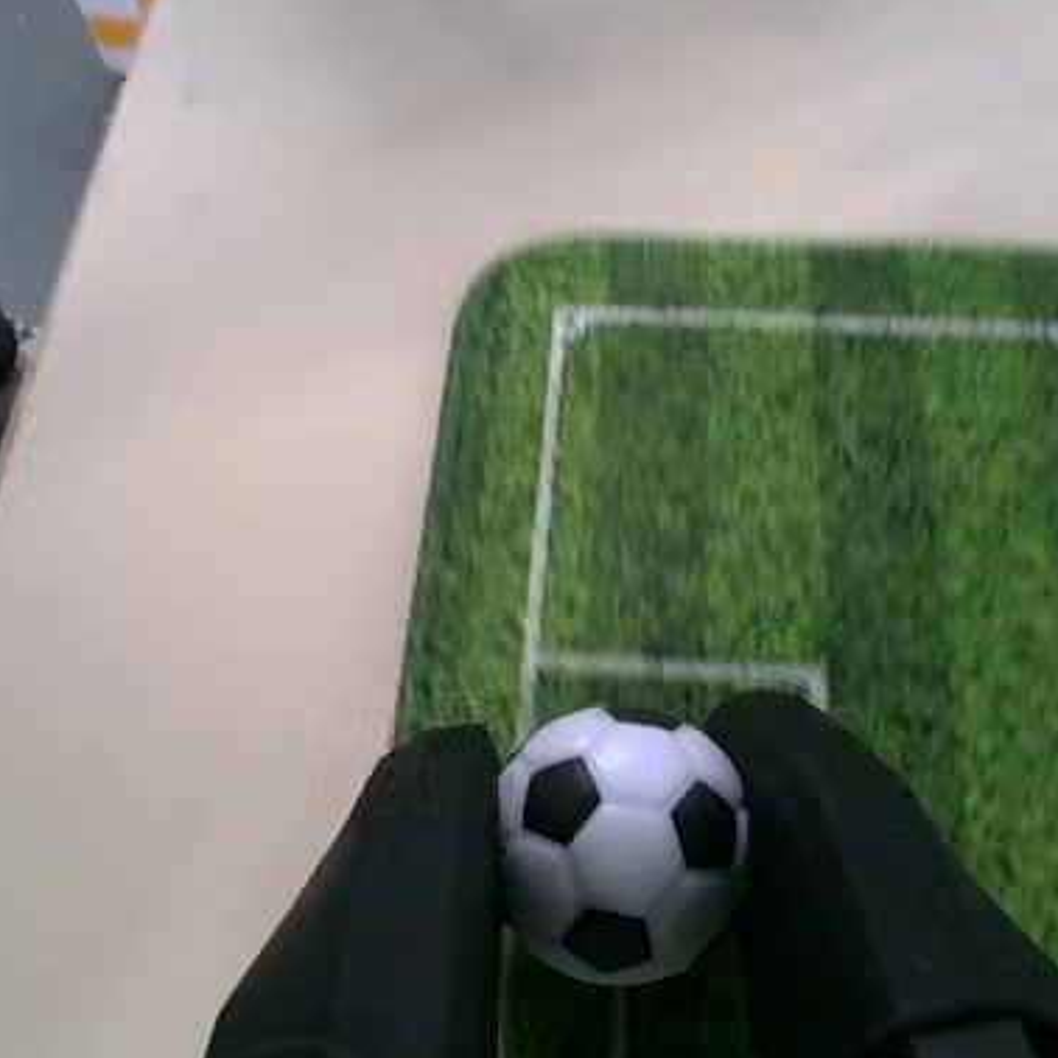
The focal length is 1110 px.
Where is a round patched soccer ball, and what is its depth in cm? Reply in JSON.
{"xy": [622, 841], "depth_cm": 8.1}
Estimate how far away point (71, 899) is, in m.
0.108
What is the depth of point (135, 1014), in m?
0.104
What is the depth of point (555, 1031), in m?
0.098
